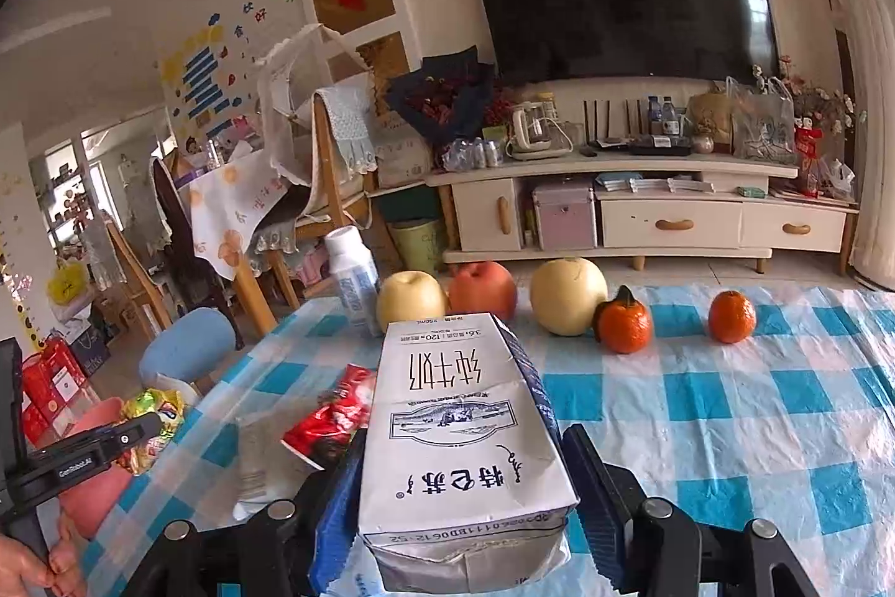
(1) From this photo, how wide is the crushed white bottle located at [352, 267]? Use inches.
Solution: 1.8 in
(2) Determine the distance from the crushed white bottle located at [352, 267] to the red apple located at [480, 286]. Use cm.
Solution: 14.3 cm
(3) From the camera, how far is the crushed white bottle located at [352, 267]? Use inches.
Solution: 15.8 in
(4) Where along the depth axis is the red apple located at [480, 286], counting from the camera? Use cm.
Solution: 38.9 cm
